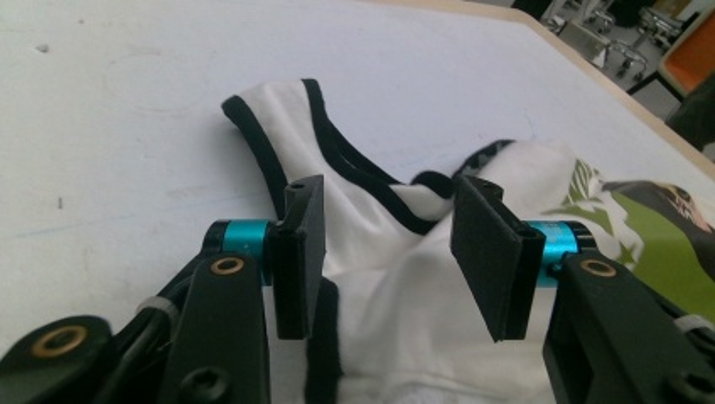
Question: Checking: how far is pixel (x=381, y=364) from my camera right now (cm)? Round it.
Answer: about 13cm

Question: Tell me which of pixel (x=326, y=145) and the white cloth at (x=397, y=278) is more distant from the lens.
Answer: pixel (x=326, y=145)

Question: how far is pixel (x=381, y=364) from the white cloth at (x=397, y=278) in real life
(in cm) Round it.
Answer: about 4cm

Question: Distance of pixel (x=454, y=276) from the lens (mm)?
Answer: about 152mm

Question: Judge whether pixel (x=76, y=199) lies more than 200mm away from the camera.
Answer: no

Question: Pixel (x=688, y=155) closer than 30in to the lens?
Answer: yes

